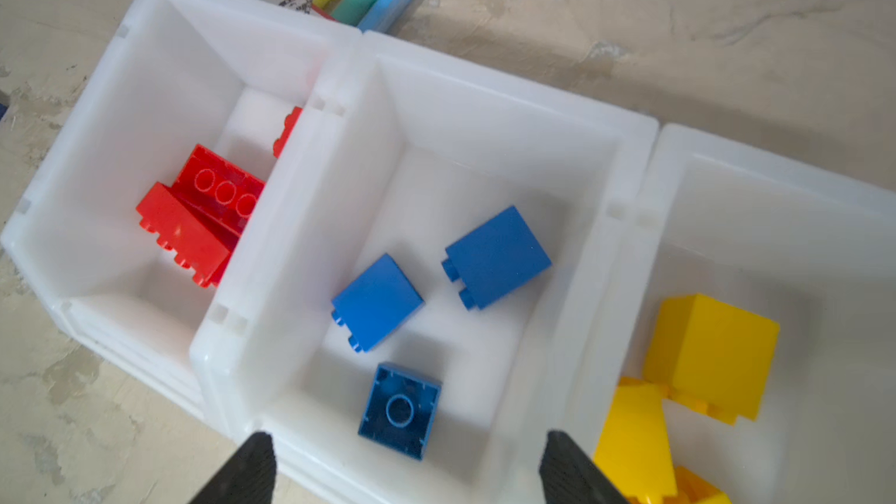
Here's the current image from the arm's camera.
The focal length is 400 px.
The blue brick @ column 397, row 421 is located 10 centimeters from the end effector's fingertips.
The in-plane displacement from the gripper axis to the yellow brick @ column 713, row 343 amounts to 13 centimeters right and 2 centimeters down.
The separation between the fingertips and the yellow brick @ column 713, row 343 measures 14 centimeters.
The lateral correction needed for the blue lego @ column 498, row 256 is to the right.
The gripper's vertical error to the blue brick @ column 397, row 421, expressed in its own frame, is 7 centimeters down.
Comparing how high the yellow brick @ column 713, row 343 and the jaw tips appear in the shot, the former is higher.
